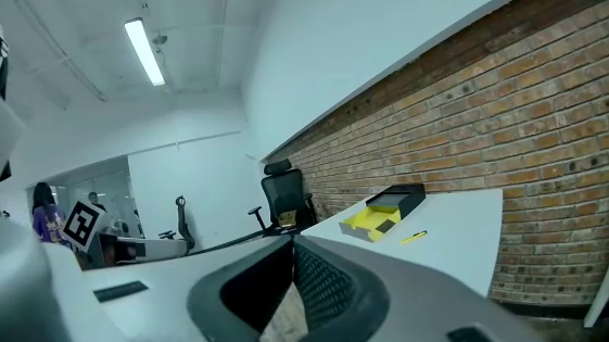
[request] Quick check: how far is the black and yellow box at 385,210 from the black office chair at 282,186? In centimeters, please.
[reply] Roughly 136.5cm in a straight line.
